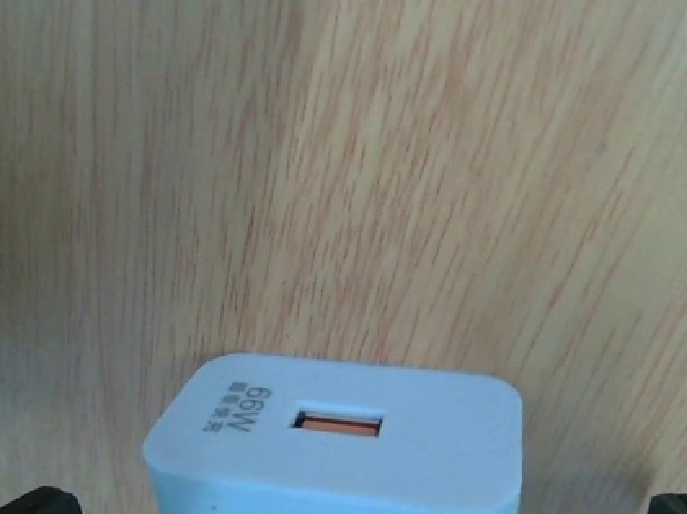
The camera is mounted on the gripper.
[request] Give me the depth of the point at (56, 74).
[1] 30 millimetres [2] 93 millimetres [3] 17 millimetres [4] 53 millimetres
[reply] [2] 93 millimetres
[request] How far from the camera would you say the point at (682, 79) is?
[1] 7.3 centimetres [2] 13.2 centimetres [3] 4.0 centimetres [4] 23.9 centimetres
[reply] [1] 7.3 centimetres
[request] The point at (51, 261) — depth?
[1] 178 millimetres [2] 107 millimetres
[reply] [2] 107 millimetres
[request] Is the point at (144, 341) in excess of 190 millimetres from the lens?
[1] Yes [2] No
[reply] [2] No
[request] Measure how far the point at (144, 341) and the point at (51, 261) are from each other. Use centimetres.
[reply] 2.0 centimetres.
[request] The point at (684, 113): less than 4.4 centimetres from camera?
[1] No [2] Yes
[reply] [1] No
